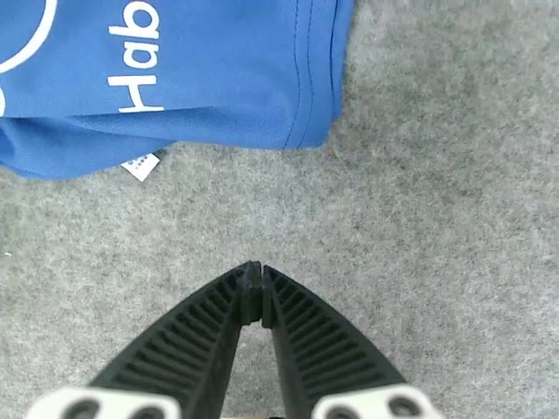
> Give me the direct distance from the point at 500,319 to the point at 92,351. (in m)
0.220
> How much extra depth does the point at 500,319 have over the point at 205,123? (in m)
0.038
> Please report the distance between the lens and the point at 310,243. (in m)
0.204
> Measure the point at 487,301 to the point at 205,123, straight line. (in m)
0.172
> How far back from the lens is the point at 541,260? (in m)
0.209
